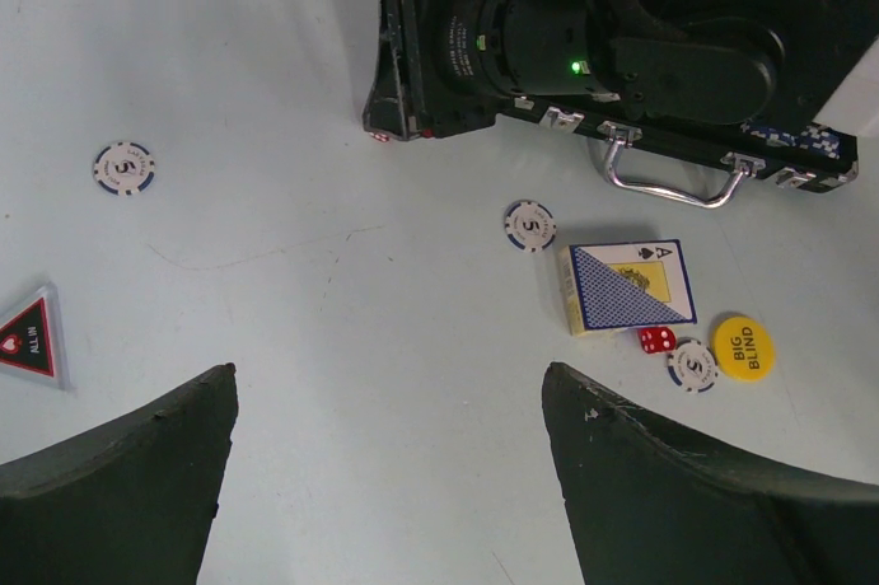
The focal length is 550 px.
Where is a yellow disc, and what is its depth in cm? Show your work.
Pixel: (743, 349)
Edges: (733, 318), (755, 381)
Apparent span = sqrt((755 - 733)^2 + (381 - 318)^2) = 67 px
Real span ≈ 4.9 cm
Distance = focal length * real span / apparent span = 550 * 4.9 / 67 = 40.2 cm
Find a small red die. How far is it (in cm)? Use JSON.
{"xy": [657, 337], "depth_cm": 40.5}
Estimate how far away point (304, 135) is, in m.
0.41
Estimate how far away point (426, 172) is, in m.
0.42
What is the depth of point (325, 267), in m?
0.39
